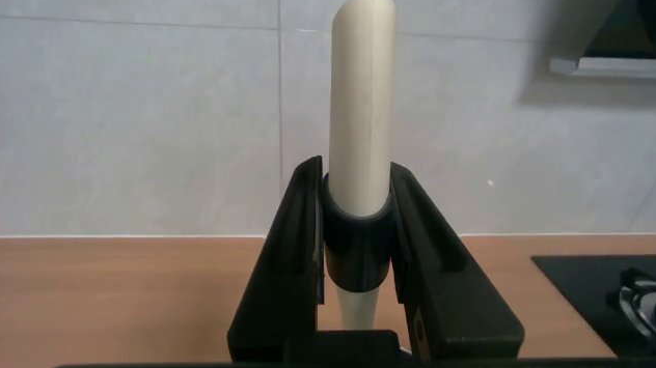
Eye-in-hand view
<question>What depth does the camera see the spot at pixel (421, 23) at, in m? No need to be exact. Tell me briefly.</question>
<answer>From where the picture was taken, the spot at pixel (421, 23) is about 0.54 m away.</answer>
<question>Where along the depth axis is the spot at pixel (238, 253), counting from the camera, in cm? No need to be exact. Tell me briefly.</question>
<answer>The spot at pixel (238, 253) has a depth from the camera of 64 cm.</answer>
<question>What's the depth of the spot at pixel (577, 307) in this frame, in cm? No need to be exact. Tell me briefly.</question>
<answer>The camera is separated from the spot at pixel (577, 307) by 60 cm.</answer>
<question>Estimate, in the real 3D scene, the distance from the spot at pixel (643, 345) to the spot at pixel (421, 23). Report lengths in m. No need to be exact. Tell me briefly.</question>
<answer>Between the spot at pixel (643, 345) and the spot at pixel (421, 23), the distance is 0.66 m.</answer>
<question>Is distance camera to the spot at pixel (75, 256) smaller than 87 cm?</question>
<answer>yep</answer>
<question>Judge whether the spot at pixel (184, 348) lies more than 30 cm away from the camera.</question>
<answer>yep</answer>
